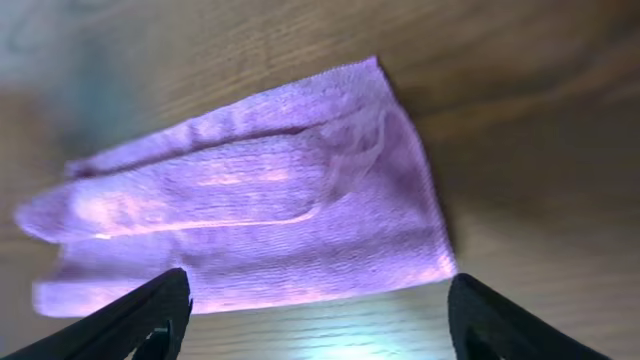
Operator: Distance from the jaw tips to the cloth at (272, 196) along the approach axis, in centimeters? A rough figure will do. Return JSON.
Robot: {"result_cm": 10}
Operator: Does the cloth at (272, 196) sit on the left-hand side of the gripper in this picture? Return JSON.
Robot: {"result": true}
